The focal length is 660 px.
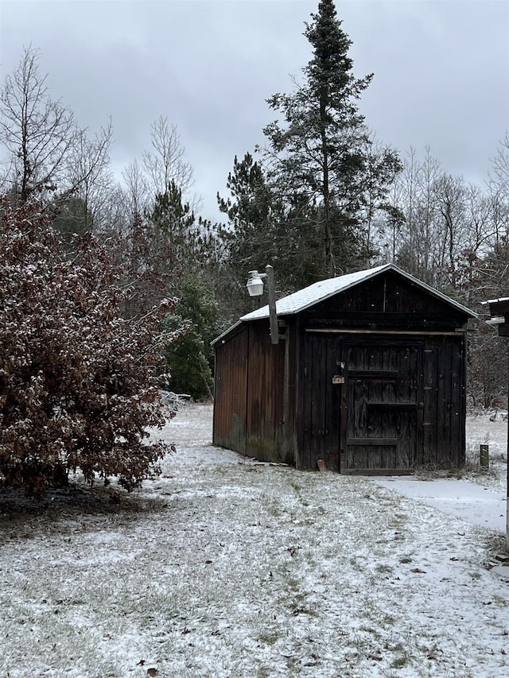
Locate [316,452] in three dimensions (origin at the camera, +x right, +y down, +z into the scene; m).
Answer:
(0.99, 1.80, 10.37)

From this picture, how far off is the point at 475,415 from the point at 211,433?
9297 millimetres

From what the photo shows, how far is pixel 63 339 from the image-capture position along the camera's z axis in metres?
6.52

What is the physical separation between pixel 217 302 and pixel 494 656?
2255 cm

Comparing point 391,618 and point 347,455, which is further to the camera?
point 347,455

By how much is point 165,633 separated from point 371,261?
2257 centimetres

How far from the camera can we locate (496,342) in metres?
13.5

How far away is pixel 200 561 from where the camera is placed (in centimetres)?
555

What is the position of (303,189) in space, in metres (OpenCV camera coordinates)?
(1.77, -5.41, 23.73)

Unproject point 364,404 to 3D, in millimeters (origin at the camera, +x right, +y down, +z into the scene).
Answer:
(1760, 1055, 10484)

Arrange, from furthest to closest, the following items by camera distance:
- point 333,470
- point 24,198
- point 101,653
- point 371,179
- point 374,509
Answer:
point 371,179, point 24,198, point 333,470, point 374,509, point 101,653

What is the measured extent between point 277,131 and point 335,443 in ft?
53.3

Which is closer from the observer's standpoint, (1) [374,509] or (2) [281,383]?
(1) [374,509]

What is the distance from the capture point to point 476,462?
11.1m

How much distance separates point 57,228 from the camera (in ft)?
66.6

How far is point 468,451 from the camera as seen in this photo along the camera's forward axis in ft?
41.1

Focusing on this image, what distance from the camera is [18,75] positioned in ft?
55.3

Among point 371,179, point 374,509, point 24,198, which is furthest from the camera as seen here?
point 371,179

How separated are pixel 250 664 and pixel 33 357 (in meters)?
4.07

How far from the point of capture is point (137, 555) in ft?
18.6

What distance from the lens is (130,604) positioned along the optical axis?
453cm

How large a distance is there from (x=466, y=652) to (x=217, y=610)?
5.30ft

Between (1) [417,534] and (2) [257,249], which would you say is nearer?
(1) [417,534]
